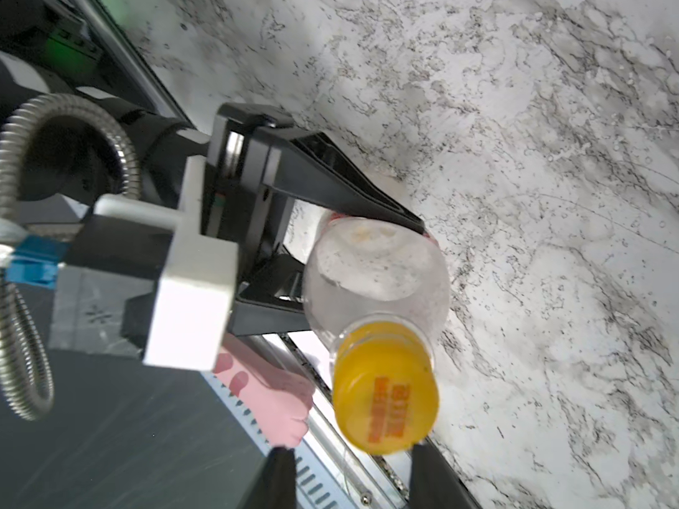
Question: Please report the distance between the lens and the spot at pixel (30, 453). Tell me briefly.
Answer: From the lens, the spot at pixel (30, 453) is about 42.6 cm away.

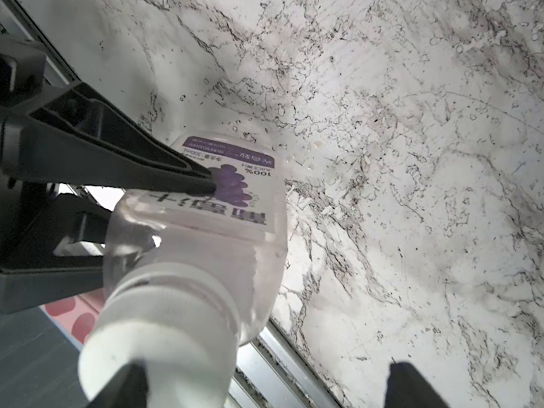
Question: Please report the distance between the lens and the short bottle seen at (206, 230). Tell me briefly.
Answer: From the lens, the short bottle seen at (206, 230) is about 15.0 cm away.

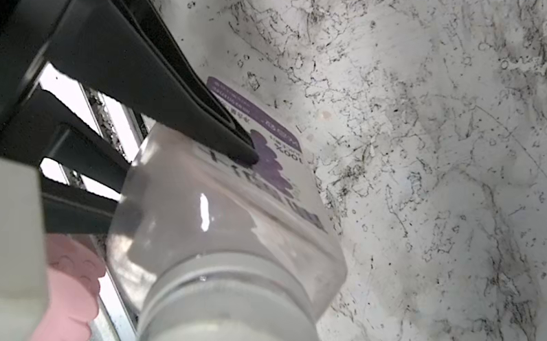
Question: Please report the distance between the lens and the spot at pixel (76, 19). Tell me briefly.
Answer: From the lens, the spot at pixel (76, 19) is about 11.6 cm away.

